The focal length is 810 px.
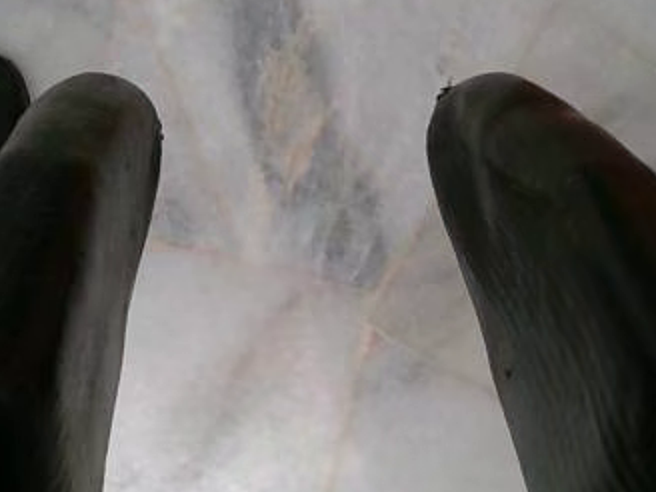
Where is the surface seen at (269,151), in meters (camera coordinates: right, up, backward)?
(-0.047, 0.076, -0.632)

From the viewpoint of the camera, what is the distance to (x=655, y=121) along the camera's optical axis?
706mm

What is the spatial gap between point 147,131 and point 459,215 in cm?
3.7

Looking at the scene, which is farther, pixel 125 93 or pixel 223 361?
pixel 223 361

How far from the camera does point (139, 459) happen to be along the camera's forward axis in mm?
660

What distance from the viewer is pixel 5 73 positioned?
0.575 meters

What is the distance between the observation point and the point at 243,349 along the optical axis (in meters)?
0.659

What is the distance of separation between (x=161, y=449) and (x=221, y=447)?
0.050 meters

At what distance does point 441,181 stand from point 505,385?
0.025 meters

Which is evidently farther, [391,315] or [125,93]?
[391,315]

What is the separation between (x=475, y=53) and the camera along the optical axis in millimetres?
656

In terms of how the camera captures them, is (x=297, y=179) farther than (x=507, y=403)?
Yes

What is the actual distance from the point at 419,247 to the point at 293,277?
0.108 metres

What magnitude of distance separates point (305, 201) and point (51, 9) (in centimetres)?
24.4

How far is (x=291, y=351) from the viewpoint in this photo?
66.7cm

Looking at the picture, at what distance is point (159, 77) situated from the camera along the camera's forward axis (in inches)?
23.78

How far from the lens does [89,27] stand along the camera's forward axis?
0.586m

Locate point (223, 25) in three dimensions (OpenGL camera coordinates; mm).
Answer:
(-82, 172, -607)

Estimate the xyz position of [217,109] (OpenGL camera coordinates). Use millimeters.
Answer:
(-87, 108, -618)

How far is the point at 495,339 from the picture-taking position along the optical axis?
3.45 inches

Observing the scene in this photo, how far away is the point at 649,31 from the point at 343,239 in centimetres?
31.8
